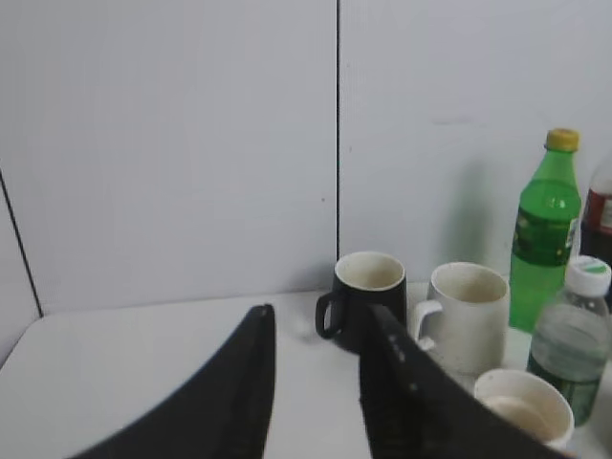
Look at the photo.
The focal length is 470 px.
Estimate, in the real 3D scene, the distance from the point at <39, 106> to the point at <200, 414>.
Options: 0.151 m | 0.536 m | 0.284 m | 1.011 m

0.536 m

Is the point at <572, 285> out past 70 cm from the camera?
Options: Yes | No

No

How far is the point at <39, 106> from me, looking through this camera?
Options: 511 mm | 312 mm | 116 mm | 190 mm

511 mm

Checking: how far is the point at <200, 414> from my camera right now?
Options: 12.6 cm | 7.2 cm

7.2 cm

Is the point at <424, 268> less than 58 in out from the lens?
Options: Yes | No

Yes

